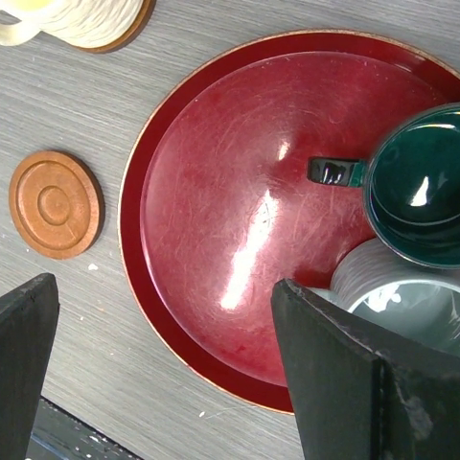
By how much, and which way, is the red tray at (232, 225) off to the side of the gripper (centimeters)? Just the number. Positive means right. 5.5
With 40 cm more along my pointing direction, would I still be short of the coaster at (54, 192)? no
State the lateral offset of the dark teal cup with respect to the gripper tips. Give it in centimeters. Just the number. Use signs: + is right. 19.9
If the hand keeps moving straight where it points, how far until the fingertips are level with the red tray (centimeters)? Just the number. 15.4
Along the approach direction, how far must the gripper still advance to reach the dark teal cup (centimeters)? Just the number. 12.7
